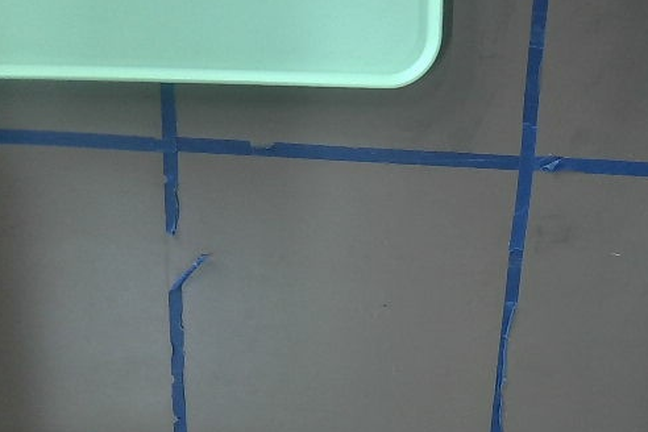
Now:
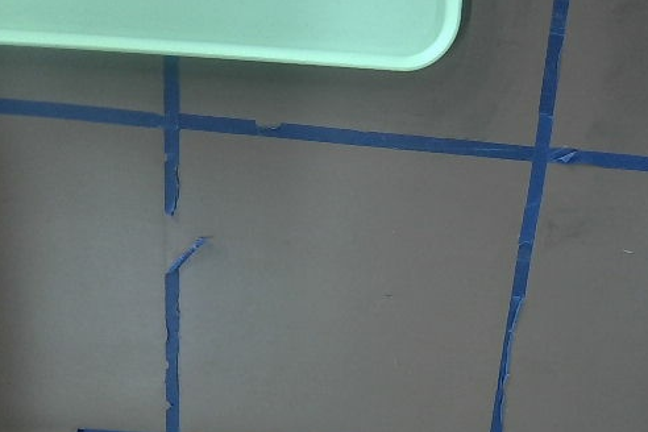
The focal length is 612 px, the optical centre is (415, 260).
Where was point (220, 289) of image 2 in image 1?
[221, 304]
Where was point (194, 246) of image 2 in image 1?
[195, 264]
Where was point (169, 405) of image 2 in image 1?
[176, 418]
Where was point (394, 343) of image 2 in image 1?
[392, 351]
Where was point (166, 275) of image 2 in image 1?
[169, 293]
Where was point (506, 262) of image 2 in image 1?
[497, 269]
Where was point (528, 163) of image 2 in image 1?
[515, 172]
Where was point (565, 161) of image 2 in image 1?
[551, 169]
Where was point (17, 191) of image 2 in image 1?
[25, 217]
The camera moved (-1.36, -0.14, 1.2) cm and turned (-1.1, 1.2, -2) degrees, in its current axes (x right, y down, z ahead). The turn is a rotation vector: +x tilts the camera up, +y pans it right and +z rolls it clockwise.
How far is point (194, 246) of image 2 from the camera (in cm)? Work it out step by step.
Match in image 1: (195, 264)
Lens distortion: small
With the camera's turn undone = (195, 264) rotated by (1.1, -1.2, 2) degrees = (181, 244)
Parallax in x = 181 − 194 = -13 px
Pixels from centre = 181 − 415 = -234 px
Depth = (focal length × move right − pixels from centre × move ahead) ÷ parallax = (612 × (-1.36) − (-234) × 1.2) ÷ (-13) = (-832.32 − (-280.8)) ÷ (-13) = -551.52 ÷ (-13) = 42.4 cm
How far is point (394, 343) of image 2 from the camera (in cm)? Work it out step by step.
Match in image 1: (392, 351)
Lens distortion: small
With the camera's turn undone = (392, 351) rotated by (1.1, -1.2, 2) degrees = (376, 338)
Parallax in x = 376 − 394 = -18 px
Pixels from centre = 376 − 415 = -39 px
Depth = (focal length × move right − pixels from centre × move ahead) ÷ parallax = (612 × (-1.36) − (-39) × 1.2) ÷ (-18) = (-832.32 − (-46.8)) ÷ (-18) = -785.52 ÷ (-18) = 43.6 cm
